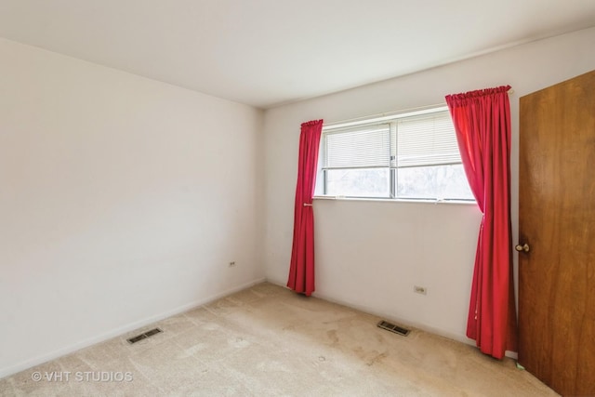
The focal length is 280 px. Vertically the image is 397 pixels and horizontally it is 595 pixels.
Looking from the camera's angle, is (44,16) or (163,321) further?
(163,321)

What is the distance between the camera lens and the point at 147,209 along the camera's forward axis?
2.85 metres

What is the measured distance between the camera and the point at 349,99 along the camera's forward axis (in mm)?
3156

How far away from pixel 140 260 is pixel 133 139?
3.86 feet

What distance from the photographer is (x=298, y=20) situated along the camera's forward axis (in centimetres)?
185

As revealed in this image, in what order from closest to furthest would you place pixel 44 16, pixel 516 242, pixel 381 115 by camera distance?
pixel 44 16, pixel 516 242, pixel 381 115

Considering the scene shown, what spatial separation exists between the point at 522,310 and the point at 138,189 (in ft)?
11.2

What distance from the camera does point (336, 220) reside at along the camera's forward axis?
3.30m

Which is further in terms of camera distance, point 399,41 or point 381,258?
point 381,258

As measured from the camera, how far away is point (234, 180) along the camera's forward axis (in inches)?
145

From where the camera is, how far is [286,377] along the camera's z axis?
6.72 feet

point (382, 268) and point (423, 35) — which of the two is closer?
point (423, 35)

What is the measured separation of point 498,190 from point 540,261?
0.56 m

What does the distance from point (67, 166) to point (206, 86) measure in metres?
1.49

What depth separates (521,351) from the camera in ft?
6.94

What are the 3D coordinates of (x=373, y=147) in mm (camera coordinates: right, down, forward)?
(820, -553, 3084)

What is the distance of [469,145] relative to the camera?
2357mm

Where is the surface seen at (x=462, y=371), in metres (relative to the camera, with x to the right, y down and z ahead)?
(1.21, 1.27, 2.09)

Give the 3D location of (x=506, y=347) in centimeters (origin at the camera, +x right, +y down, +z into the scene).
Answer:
(162, 116, 221)

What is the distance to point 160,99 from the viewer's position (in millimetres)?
2906

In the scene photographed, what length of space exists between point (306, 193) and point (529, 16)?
2.42 metres

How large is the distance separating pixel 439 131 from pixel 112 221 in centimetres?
312

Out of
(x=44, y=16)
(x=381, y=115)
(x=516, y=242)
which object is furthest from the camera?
(x=381, y=115)
